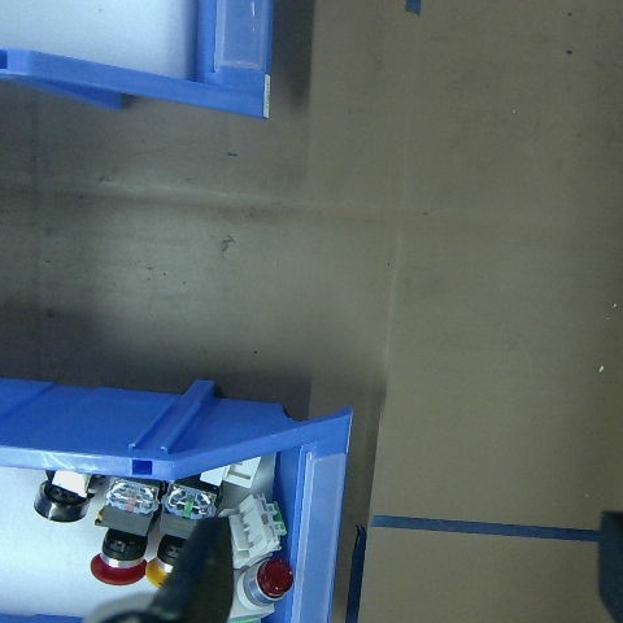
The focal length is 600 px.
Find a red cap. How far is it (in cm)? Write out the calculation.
Position in the image: (274, 574)
Opposite edges: (265, 562), (285, 593)
Size in pixels = sqrt((285 - 265)**2 + (593 - 562)**2) = 37 px
Real size ~ 2.4 cm
Distance = focal length * real size / size in pixels = 600 * 2.4 / 37 = 38.9 cm
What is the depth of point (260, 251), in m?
0.430
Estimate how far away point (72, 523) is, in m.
0.454
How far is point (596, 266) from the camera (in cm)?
43.8
